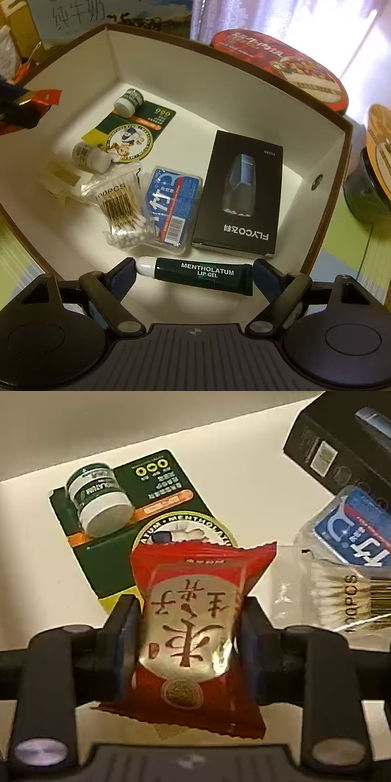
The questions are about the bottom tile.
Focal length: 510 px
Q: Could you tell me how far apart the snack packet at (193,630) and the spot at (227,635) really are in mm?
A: 9 mm
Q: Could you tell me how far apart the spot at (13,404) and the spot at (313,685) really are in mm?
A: 230 mm
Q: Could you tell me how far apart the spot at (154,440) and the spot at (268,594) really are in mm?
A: 127 mm
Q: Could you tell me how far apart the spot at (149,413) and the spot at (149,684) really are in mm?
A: 215 mm
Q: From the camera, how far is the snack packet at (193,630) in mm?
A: 137 mm
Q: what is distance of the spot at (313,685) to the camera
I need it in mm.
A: 84 mm
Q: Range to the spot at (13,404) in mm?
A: 247 mm
